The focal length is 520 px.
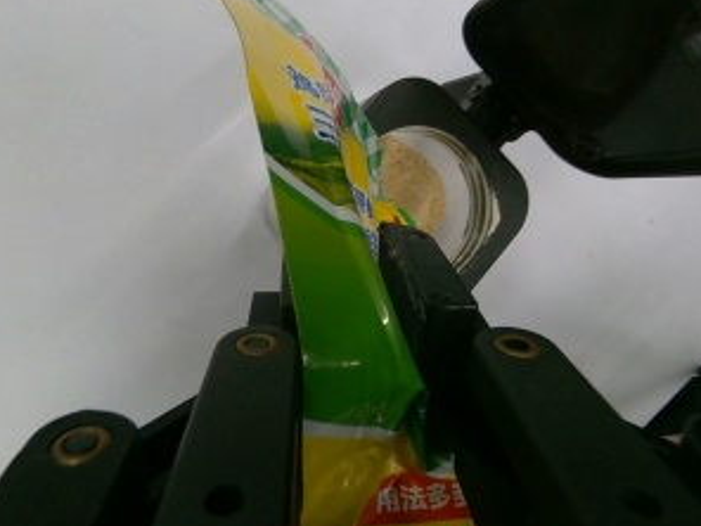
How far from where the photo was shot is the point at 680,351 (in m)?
0.34

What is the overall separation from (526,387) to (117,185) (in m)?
0.21

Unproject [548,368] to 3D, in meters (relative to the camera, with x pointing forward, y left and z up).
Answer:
(0.073, -0.027, -0.014)

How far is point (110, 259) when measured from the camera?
0.23 meters

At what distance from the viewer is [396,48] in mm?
257

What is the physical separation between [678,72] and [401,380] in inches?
4.04

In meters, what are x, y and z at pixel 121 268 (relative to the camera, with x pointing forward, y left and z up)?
(0.231, 0.107, -0.003)

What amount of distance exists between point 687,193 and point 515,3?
0.24m

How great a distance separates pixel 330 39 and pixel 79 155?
129mm

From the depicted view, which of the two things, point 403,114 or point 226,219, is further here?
point 226,219

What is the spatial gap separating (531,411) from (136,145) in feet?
0.70

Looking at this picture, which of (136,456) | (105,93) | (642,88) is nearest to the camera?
(136,456)

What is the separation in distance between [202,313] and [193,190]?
0.06 m

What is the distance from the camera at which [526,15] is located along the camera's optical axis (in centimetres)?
14.4

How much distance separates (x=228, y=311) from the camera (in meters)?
0.25

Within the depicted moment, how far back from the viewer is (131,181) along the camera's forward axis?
22.7 cm

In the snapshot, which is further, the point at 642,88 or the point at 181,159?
the point at 181,159

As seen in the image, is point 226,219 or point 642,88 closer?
point 642,88

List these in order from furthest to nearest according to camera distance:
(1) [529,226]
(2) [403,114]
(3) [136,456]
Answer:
1. (1) [529,226]
2. (2) [403,114]
3. (3) [136,456]

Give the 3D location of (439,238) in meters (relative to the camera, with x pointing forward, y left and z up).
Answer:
(0.199, -0.033, 0.010)

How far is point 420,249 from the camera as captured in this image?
0.10 metres

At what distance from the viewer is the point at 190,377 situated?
0.25 meters

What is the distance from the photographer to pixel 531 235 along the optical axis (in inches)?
11.68
